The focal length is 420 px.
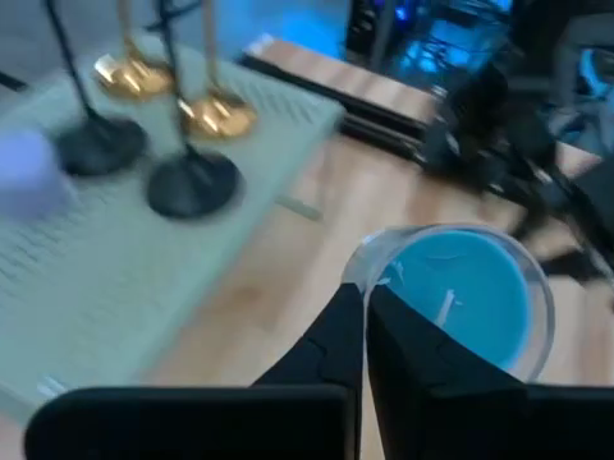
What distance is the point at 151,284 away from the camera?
252 millimetres

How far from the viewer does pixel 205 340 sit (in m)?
0.39

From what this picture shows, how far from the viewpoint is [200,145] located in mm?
334

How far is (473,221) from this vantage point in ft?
1.73

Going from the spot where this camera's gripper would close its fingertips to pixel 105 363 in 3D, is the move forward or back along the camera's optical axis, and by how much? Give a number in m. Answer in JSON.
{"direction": "forward", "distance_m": 0.110}

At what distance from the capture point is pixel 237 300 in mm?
423

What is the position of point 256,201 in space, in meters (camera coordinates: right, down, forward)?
(-0.036, -0.021, 0.301)

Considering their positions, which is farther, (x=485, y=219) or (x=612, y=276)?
(x=485, y=219)

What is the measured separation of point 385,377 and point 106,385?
187 millimetres

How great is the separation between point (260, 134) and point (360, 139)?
289 mm

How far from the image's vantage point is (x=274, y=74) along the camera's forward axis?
0.67 metres

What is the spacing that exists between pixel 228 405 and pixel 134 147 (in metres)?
0.31

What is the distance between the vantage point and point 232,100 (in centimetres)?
35.9

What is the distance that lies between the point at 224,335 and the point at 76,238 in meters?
0.17

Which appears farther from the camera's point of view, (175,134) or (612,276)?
(175,134)

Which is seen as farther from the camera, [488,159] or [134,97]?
[488,159]

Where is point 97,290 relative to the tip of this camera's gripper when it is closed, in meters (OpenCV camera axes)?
(-0.137, 0.015, 0.137)

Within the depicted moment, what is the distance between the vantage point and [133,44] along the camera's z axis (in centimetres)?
38.9

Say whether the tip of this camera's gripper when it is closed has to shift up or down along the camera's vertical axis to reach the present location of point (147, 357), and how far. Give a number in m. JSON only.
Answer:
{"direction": "down", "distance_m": 0.048}

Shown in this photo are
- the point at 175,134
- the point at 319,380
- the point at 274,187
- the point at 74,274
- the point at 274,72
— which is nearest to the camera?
the point at 319,380

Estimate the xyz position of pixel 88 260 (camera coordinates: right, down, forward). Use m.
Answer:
(-0.133, 0.018, 0.259)

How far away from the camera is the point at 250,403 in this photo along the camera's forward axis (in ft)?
0.12

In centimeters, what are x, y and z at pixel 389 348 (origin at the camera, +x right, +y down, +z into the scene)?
(1.5, 2.2, 7.6)

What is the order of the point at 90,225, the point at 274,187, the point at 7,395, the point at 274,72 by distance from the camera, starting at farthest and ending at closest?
the point at 274,72 → the point at 274,187 → the point at 90,225 → the point at 7,395

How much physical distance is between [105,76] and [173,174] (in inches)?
5.78

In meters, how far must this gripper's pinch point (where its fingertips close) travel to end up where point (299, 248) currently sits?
0.36

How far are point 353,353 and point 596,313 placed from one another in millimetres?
506
